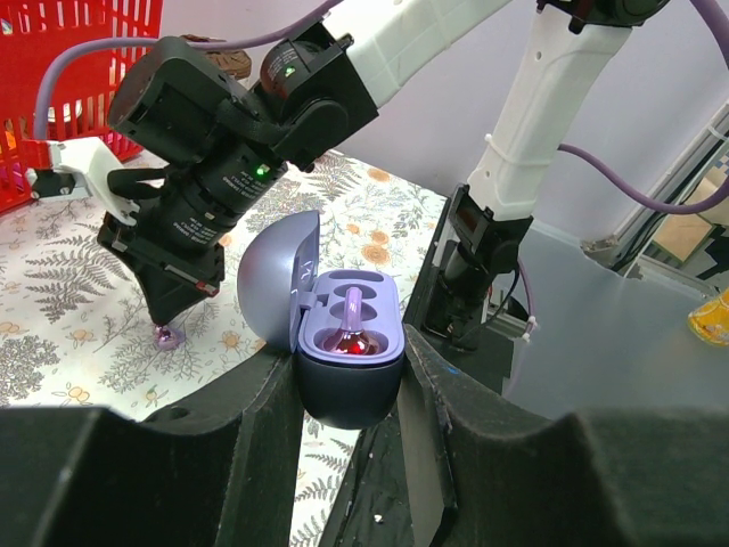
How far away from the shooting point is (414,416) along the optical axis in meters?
0.10

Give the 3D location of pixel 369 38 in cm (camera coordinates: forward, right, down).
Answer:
(28.5, 0.9, -15.4)

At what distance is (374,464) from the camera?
393 mm

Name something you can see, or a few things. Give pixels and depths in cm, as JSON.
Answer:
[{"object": "case", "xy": [347, 399], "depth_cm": 10.6}]

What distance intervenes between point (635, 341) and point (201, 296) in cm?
58.5

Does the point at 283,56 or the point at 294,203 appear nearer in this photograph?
the point at 283,56

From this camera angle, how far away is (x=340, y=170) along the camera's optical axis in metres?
0.74

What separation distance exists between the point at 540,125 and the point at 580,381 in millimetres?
317

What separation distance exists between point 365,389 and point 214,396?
3.6 centimetres

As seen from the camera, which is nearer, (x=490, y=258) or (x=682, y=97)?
(x=490, y=258)

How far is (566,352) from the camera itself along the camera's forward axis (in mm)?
570

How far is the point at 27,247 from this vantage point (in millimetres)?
457

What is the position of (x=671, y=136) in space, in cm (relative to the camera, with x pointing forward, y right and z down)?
(66.0, 47.3, -21.2)

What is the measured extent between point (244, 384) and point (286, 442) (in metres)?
0.02

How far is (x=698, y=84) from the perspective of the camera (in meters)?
0.62

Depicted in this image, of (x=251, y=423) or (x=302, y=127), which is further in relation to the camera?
(x=302, y=127)

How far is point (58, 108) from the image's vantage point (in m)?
0.46

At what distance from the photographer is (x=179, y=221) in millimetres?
334
